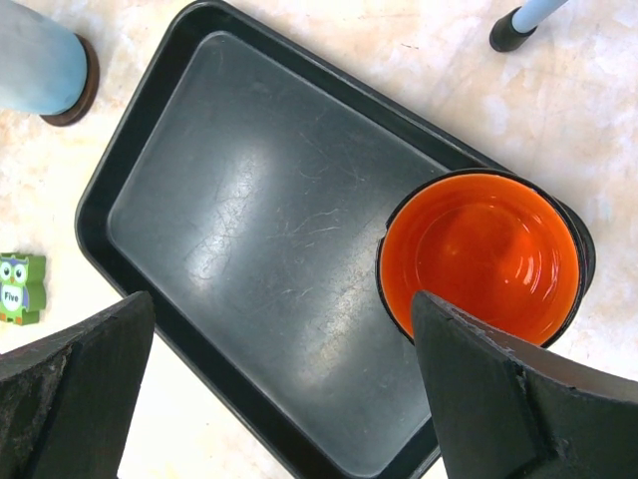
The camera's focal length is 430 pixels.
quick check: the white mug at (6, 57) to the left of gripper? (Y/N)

Y.

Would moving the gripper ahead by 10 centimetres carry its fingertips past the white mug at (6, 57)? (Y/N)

N.

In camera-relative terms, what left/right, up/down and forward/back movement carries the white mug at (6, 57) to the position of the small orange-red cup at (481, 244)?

Right by 33.8 centimetres, then down by 14.5 centimetres, then back by 6.8 centimetres.

